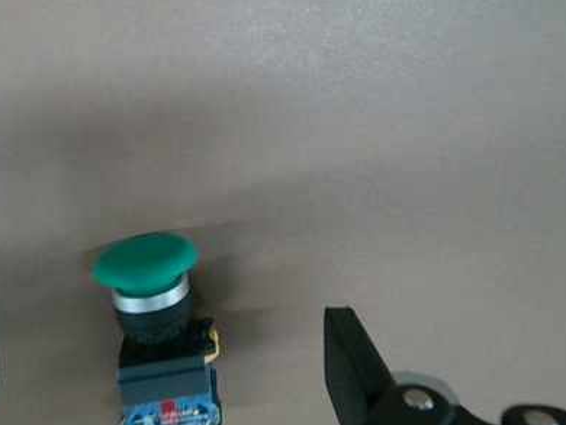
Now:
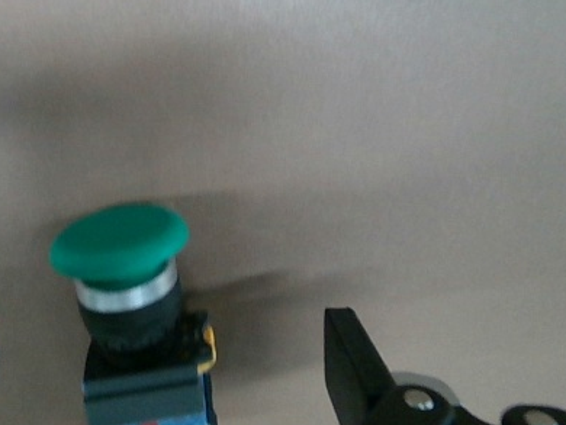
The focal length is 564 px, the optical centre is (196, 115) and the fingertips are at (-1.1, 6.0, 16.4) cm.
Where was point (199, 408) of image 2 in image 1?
[206, 389]
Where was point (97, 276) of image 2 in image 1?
[127, 286]
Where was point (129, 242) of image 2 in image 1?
[152, 262]
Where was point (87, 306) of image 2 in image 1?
[120, 308]
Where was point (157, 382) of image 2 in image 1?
[174, 368]
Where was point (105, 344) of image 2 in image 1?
[134, 339]
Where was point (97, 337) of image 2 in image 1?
[129, 333]
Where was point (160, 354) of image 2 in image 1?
[176, 348]
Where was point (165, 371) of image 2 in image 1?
[180, 361]
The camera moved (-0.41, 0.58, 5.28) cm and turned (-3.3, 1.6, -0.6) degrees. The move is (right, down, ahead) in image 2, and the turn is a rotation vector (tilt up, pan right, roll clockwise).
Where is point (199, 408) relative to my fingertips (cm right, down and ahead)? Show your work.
Same point in image 1: (206, 389)
Lens distortion: small
With the camera's turn undone = (206, 389) rotated by (3.3, -1.6, 0.6) degrees = (188, 350)
Shift in y = 350 - 408 = -58 px
Pixels from centre = 350 - 115 = 235 px
Depth = (focal length * move down - pixels from centre * move ahead) / shift = (564 * 0.58 - 235 * 5.28) / (-58) = (327.12 - 1240.8) / (-58) = -913.68 / (-58) = 15.8 cm
Right of the camera = (x - centre x) * depth / focal length = (199 - 196) * 15.8 / 564 = 0.1 cm
Down from the camera = (y - centre y) * depth / focal length = (408 - 115) * 15.8 / 564 = 8.2 cm
Offset = (right, down, depth) - fingertips = (0.1, 8.2, 15.8) - (-1.1, 6.0, 16.4) = (1.2, 2.2, -0.6) cm
Between the fingers? no
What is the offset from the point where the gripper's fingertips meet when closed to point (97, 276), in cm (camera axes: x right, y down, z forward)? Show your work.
Same point in image 1: (127, 286)
Lens distortion: small
With the camera's turn undone = (127, 286) rotated by (3.3, -1.6, 0.6) degrees = (111, 251)
Shift in y = 251 - 276 = -25 px
Pixels from centre = 251 - 115 = 136 px
Depth = (focal length * move down - pixels from centre * move ahead) / shift = (564 * 0.58 - 136 * 5.28) / (-25) = (327.12 - 718.08) / (-25) = -390.96 / (-25) = 15.6 cm
Right of the camera = (x - centre x) * depth / focal length = (97 - 196) * 15.6 / 564 = -2.7 cm
Down from the camera = (y - centre y) * depth / focal length = (276 - 115) * 15.6 / 564 = 4.5 cm
Offset = (right, down, depth) - fingertips = (-2.7, 4.5, 15.6) - (-1.1, 6.0, 16.4) = (-1.6, -1.5, -0.8) cm
Between the fingers? maybe
